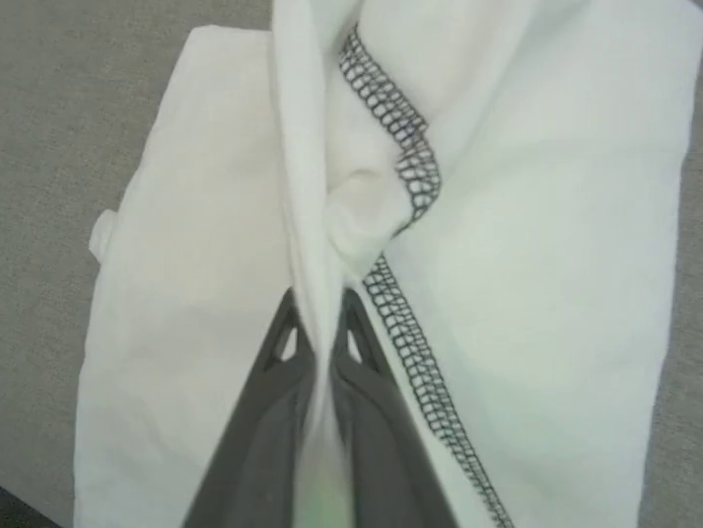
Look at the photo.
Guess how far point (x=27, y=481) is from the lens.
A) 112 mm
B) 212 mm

B

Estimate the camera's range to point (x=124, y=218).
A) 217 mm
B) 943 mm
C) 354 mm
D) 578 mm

A

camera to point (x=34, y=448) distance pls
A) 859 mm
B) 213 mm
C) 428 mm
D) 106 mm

B

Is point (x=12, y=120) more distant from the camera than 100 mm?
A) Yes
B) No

A

